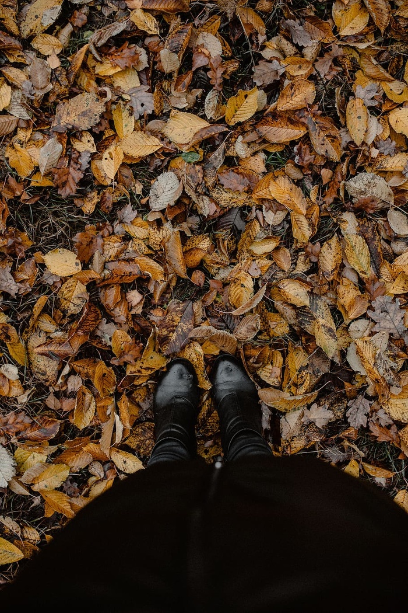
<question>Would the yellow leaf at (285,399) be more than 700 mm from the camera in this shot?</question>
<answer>Yes</answer>
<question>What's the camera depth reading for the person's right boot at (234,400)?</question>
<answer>963 mm</answer>
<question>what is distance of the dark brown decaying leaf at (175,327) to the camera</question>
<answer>982 mm</answer>
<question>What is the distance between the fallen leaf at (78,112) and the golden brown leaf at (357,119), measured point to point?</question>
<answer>574 mm</answer>
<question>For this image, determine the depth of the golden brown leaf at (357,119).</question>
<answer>952 mm</answer>
